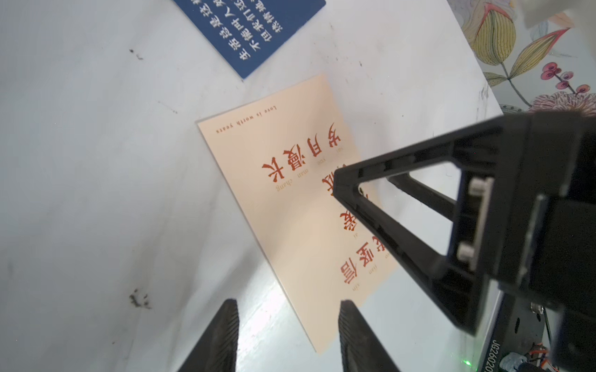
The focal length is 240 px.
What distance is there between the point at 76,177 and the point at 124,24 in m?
0.072

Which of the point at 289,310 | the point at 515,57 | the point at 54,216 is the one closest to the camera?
the point at 54,216

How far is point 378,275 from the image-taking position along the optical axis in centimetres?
17.5

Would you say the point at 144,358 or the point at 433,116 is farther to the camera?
the point at 433,116

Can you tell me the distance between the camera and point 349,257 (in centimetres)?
16.3

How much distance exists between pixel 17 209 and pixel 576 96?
51.6 cm

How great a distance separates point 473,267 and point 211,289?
0.111 m

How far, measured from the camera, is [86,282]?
98 mm

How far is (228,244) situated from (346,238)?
8.0cm

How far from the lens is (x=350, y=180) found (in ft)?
0.385

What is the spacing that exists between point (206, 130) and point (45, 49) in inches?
2.75

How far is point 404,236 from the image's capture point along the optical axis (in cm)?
10.1

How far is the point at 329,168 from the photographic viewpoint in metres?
0.162

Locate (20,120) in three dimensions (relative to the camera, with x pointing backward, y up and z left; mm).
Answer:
(-93, 25, 111)

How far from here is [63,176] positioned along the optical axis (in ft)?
0.319

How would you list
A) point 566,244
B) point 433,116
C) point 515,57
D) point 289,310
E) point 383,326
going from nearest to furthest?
point 566,244 < point 289,310 < point 383,326 < point 433,116 < point 515,57

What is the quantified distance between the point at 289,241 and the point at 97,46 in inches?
5.19

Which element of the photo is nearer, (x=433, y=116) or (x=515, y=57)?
(x=433, y=116)

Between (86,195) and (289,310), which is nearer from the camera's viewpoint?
(86,195)

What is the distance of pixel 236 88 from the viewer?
0.136 meters

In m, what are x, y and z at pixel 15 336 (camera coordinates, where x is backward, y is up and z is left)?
(-0.087, -0.053, 0.105)

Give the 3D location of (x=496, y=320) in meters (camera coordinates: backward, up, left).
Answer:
(-0.243, -0.127, -0.201)

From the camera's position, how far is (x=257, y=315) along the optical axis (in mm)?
130
